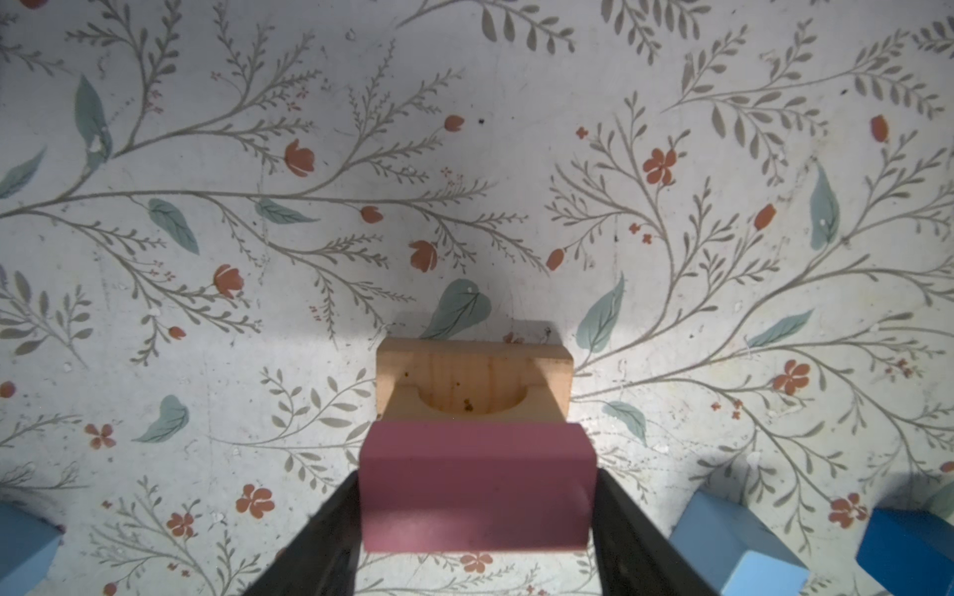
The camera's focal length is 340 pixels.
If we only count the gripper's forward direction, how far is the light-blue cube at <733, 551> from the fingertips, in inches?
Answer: About 0.5 in.
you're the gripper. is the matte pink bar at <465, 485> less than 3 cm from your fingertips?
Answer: Yes.
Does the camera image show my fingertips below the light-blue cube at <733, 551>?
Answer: No.
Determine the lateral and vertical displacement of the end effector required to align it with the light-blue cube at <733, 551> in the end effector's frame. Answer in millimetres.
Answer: Right: 102 mm; down: 55 mm.
